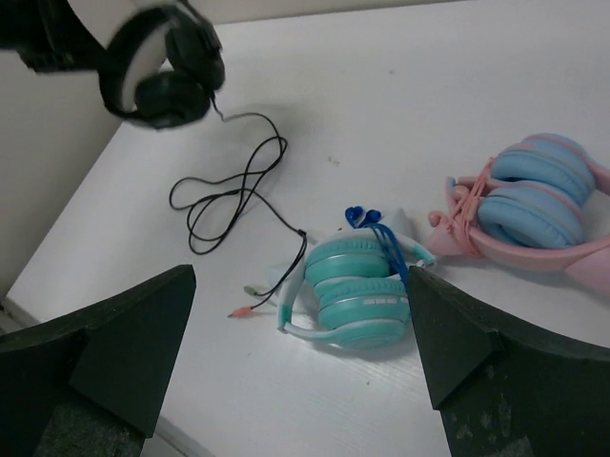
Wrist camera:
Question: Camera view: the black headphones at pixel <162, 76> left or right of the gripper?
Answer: Left.

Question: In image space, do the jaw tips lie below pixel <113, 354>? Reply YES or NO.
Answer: NO.

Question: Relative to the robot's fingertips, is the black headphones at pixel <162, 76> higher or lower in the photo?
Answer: Higher.

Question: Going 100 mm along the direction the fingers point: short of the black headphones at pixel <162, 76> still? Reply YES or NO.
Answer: YES.

